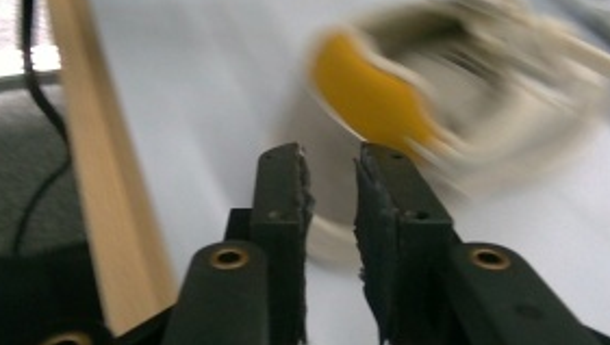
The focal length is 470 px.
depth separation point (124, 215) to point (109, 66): 36 mm
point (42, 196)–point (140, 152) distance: 841 mm
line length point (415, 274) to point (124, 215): 121 mm
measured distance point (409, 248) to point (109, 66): 173 mm
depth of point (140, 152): 177 mm
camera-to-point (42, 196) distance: 889 mm
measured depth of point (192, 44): 218 mm
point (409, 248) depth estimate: 76 mm
